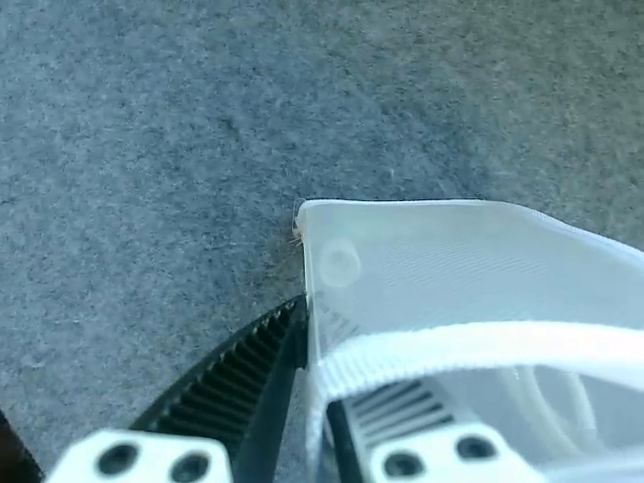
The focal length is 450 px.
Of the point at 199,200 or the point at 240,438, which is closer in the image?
the point at 240,438

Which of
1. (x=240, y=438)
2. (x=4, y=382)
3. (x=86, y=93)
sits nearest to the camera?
(x=240, y=438)

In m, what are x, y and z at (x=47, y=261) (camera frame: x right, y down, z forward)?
(-0.173, 0.010, 0.286)

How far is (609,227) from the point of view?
30.3 centimetres

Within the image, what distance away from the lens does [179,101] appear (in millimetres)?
318

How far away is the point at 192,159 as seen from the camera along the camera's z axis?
0.307 m

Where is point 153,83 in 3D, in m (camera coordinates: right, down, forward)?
(-0.120, -0.115, 0.321)

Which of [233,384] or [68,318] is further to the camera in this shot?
[68,318]

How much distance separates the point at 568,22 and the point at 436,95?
124mm

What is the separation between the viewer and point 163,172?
303 mm

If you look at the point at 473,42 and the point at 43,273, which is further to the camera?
the point at 473,42

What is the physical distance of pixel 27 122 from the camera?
308 mm

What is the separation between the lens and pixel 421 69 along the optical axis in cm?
33.0

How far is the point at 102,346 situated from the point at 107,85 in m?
0.179

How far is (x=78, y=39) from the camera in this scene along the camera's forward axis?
32.5cm

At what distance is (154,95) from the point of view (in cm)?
31.8

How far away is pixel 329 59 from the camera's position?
33.0 centimetres

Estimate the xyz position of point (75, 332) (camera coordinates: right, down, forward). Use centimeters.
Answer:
(-15.0, 5.2, 27.5)

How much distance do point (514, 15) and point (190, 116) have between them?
0.833 ft

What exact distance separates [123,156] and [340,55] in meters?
0.168

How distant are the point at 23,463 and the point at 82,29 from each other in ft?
0.946

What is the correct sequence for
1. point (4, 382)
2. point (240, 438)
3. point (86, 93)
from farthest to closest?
1. point (86, 93)
2. point (4, 382)
3. point (240, 438)

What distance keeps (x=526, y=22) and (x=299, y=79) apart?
0.588ft
